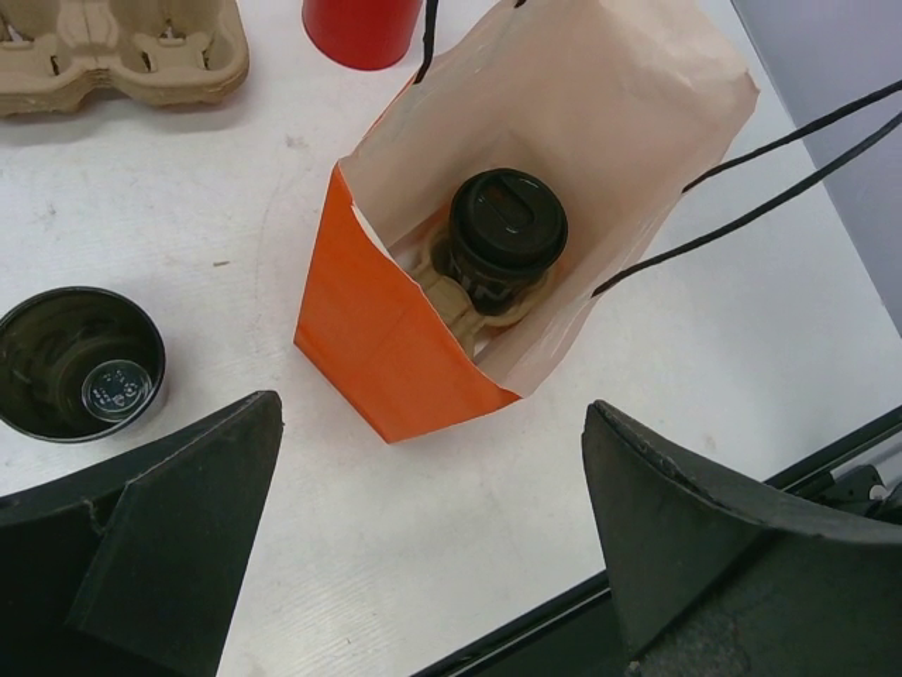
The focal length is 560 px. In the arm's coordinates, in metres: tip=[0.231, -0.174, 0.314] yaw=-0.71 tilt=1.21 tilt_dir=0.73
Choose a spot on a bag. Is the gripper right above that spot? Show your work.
Bag: at (381, 339)
Spot straight below the gripper: (320, 476)
Gap right in the picture ~ 0.005 m
Gap up in the picture ~ 0.053 m
Picture right, in the arm's axes = (cos(yaw), sin(yaw)) = (cos(-0.71), sin(-0.71)) = (0.758, -0.652)
Picture up, in the arm's axes = (-sin(yaw), cos(yaw)) = (0.652, 0.758)
Move = gap right * picture right + gap up * picture up = 0.005 * (0.758, -0.652) + 0.053 * (0.652, 0.758) = (0.038, 0.037) m
New position = tip + move = (0.231, -0.174) + (0.038, 0.037) = (0.269, -0.137) m
Length of the move = sqrt(0.038**2 + 0.037**2) = 0.053 m
Lined up (within 0.02 m)? 0.053 >= 0.02, so no
